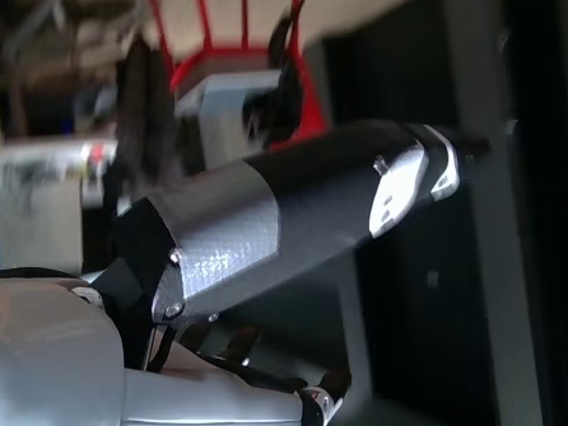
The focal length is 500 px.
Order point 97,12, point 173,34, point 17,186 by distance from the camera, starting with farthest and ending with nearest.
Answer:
point 173,34 > point 97,12 > point 17,186

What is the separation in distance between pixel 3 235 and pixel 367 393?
257.6 cm

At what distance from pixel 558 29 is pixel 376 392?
10.503 feet

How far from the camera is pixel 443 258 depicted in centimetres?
277.5

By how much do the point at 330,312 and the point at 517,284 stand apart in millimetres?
1502

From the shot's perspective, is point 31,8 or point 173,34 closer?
point 31,8

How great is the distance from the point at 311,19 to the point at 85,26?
4.206ft

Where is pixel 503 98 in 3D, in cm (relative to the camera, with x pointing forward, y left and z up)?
(227.9, -96.4, 50.5)

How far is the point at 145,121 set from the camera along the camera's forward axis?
2074mm

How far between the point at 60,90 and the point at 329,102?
1779 millimetres

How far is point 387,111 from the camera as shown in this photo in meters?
2.948

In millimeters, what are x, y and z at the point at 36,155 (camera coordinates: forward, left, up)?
(1627, 836, 194)

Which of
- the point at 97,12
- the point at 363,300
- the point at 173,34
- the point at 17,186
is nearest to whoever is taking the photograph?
the point at 17,186

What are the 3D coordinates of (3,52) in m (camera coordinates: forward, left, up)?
(1.858, 1.089, 0.625)

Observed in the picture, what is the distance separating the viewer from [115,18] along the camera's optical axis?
7.173 feet

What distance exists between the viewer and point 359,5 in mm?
2753

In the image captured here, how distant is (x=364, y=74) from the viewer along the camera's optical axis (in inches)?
120.60

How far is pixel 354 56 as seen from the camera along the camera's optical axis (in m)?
3.119

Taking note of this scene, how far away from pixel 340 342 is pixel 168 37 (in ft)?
7.608

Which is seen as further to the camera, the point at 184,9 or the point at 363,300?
the point at 363,300

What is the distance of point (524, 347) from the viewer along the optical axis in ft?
7.892

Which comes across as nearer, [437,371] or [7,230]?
[7,230]

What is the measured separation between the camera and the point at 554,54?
487 millimetres
